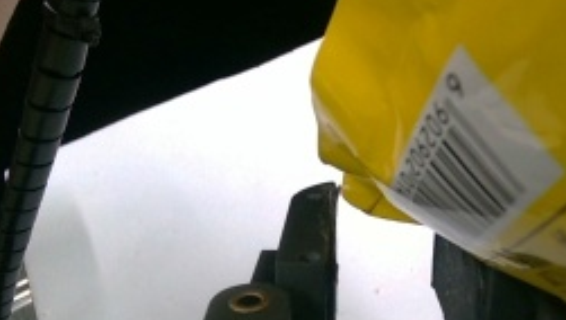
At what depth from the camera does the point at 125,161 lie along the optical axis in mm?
382

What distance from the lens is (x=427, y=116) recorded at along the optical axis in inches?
3.09

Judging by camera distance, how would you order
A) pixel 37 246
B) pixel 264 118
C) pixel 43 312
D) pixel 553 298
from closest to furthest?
pixel 553 298 → pixel 43 312 → pixel 37 246 → pixel 264 118

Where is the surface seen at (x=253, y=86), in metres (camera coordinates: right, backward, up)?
(-0.023, -0.419, 0.060)

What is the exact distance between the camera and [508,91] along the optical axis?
0.063 m

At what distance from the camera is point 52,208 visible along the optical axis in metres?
0.360

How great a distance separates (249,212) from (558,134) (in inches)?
10.47

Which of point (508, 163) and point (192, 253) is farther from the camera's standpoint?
point (192, 253)

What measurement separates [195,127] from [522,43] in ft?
1.148

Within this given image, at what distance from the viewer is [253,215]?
31.4cm

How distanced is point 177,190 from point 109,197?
49 millimetres

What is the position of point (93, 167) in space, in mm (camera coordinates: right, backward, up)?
(-138, -384, -7)

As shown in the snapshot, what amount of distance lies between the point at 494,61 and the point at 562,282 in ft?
0.101

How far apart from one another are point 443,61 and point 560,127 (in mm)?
20

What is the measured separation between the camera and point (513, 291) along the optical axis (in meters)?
0.071

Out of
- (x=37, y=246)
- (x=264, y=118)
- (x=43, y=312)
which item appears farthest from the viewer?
(x=264, y=118)

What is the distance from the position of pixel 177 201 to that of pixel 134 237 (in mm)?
36

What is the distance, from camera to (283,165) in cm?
34.2

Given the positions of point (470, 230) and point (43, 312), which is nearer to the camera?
point (470, 230)

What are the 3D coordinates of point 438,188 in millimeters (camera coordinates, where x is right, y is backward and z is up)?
(27, -83, -5)

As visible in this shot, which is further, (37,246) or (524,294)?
(37,246)

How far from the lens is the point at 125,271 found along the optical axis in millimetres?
304

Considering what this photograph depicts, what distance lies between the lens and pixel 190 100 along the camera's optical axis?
423mm
